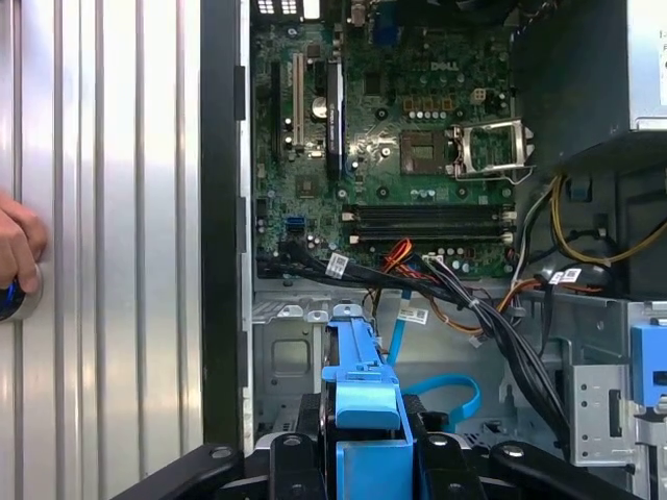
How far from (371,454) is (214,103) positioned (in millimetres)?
198

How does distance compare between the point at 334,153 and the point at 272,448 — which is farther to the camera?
the point at 334,153

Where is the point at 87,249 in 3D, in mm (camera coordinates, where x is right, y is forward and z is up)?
(-238, 401, 5)

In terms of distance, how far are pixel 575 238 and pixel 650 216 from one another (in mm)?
61

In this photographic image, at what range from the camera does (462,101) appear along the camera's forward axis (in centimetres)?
39.3

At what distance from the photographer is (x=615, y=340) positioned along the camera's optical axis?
0.845 ft

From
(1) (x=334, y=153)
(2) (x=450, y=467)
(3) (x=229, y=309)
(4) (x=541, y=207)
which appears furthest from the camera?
(4) (x=541, y=207)

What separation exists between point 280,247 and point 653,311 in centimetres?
26.6

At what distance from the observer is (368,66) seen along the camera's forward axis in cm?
39.3

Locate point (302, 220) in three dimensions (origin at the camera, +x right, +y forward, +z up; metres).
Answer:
(-0.026, 0.382, 0.032)

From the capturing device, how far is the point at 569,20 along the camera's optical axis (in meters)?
0.315

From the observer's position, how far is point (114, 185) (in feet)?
1.322

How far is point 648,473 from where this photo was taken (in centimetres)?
24.8

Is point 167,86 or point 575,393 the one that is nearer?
point 575,393

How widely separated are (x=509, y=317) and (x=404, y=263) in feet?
0.370

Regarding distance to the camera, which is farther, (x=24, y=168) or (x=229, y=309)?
(x=24, y=168)

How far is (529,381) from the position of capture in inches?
11.15

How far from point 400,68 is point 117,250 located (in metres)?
0.326

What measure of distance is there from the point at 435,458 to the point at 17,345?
0.448 meters

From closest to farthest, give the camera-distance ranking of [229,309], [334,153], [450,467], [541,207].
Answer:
1. [450,467]
2. [229,309]
3. [334,153]
4. [541,207]

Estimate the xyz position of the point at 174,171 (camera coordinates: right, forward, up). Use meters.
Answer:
(-0.153, 0.404, 0.081)

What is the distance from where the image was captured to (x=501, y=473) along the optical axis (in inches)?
4.16

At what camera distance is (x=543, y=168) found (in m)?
0.353
